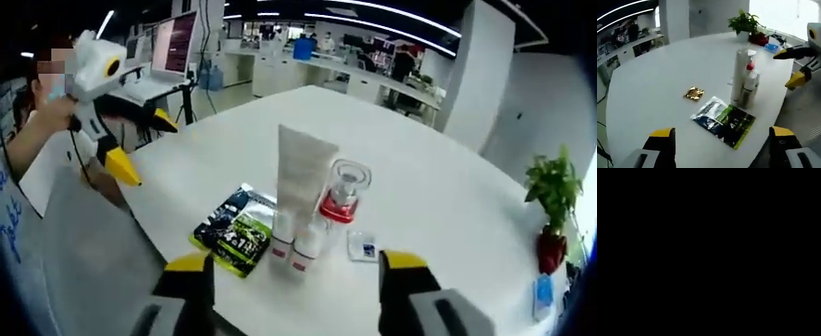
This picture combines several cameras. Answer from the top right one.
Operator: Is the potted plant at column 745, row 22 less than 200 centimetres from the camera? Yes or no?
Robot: Yes.
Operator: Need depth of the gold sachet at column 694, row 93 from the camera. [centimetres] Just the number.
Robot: 37.1
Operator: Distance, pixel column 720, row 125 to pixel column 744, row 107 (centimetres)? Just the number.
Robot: 9.4
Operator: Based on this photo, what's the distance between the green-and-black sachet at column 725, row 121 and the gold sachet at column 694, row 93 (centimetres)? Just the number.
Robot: 15.6
